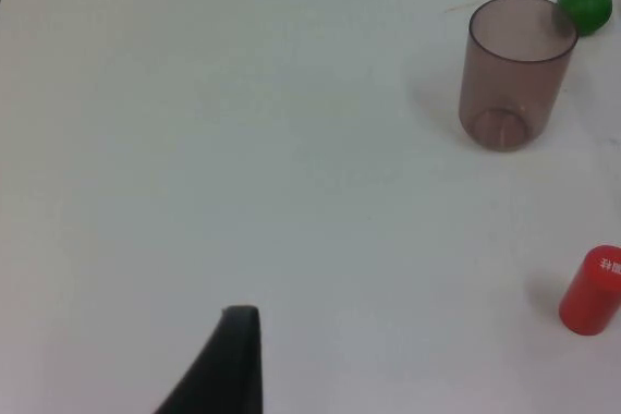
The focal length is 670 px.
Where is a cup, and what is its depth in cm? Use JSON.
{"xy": [514, 71], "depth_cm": 43.5}
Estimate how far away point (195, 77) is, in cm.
59.3
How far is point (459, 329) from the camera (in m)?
0.418
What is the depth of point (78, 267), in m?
0.473
